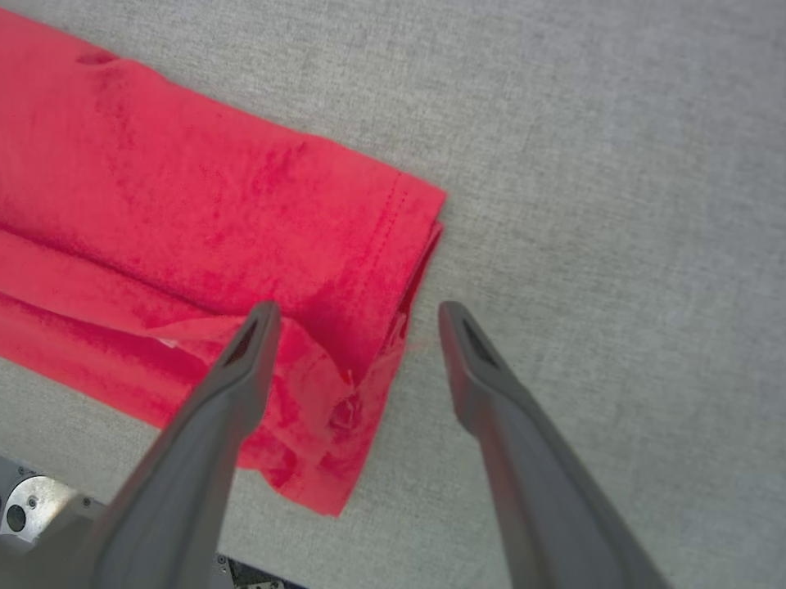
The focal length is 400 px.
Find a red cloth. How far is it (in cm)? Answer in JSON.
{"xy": [159, 189], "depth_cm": 14.5}
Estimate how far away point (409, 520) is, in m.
0.15
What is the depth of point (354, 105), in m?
0.14
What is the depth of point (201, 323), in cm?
13.9
